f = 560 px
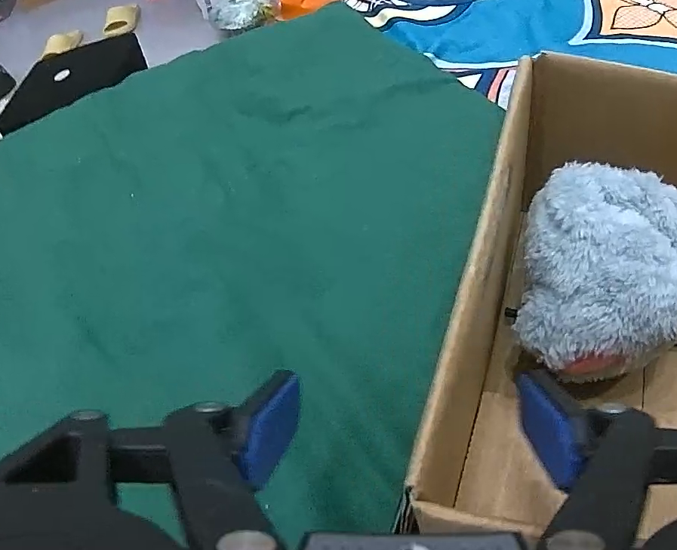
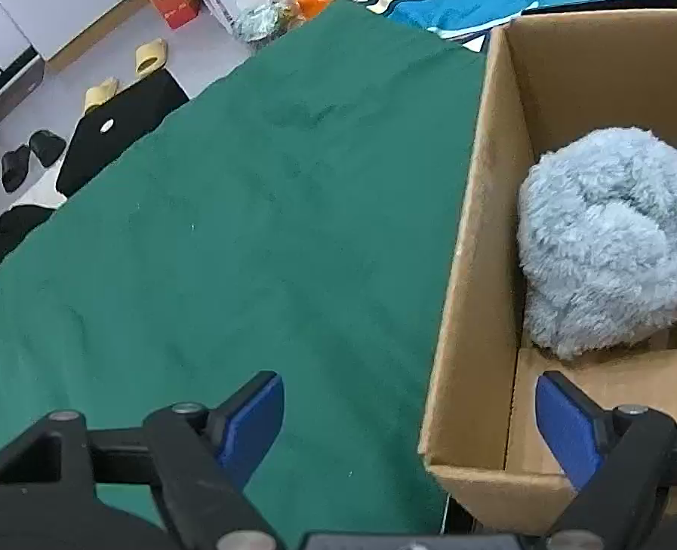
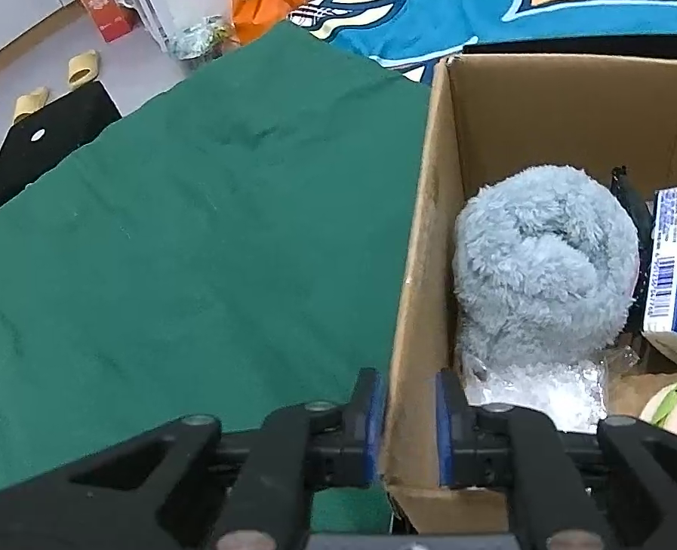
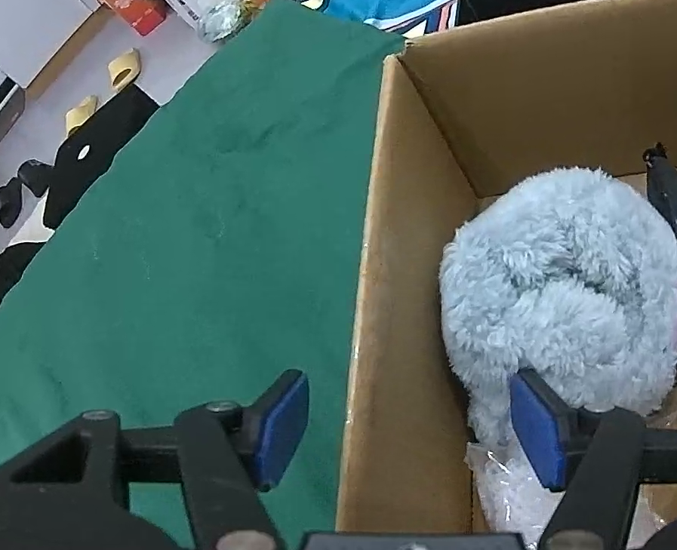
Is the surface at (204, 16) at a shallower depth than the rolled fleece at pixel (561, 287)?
No.
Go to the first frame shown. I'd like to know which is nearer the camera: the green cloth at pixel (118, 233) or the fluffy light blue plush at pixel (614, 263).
The fluffy light blue plush.
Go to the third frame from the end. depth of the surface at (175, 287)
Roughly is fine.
0.39 m.
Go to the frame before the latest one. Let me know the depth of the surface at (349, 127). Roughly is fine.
0.41 m.
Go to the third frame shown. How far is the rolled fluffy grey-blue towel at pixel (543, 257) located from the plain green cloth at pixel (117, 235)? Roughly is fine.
0.33 m.
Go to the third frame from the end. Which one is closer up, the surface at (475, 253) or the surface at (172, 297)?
The surface at (475, 253).
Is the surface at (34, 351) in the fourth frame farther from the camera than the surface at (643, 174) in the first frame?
Yes.
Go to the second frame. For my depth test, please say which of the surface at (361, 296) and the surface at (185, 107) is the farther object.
The surface at (185, 107).
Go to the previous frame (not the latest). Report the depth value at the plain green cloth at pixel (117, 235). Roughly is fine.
0.41 m.
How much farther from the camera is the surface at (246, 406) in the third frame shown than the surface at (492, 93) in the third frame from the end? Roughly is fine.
0.10 m.
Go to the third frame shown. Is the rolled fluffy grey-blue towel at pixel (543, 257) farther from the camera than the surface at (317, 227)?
No.
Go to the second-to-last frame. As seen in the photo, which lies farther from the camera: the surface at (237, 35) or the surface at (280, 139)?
The surface at (237, 35).
